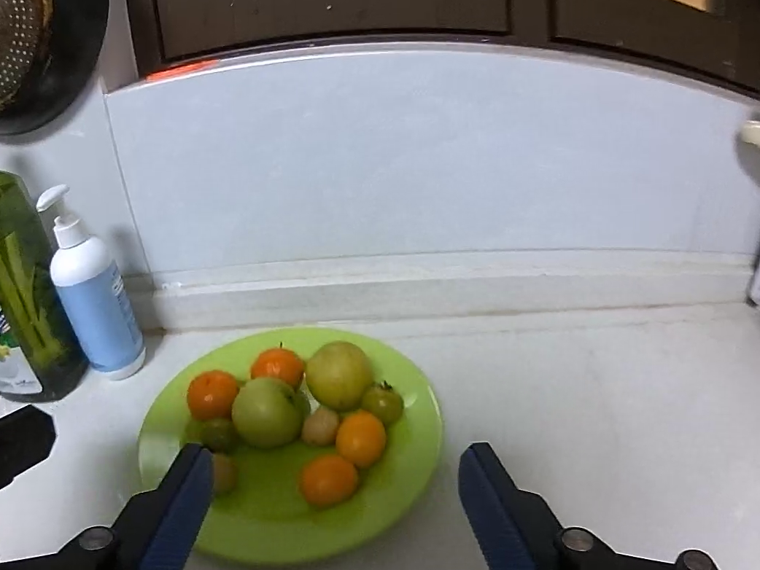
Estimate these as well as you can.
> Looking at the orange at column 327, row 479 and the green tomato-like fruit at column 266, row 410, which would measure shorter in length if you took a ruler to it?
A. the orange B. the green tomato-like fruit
A
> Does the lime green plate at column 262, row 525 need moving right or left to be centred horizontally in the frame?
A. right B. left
A
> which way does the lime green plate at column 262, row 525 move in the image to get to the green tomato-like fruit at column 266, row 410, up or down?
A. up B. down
A
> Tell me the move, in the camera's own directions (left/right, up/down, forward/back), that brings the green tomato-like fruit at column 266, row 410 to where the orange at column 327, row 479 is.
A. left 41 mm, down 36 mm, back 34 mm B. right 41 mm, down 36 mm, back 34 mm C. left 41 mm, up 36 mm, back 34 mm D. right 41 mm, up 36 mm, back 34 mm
B
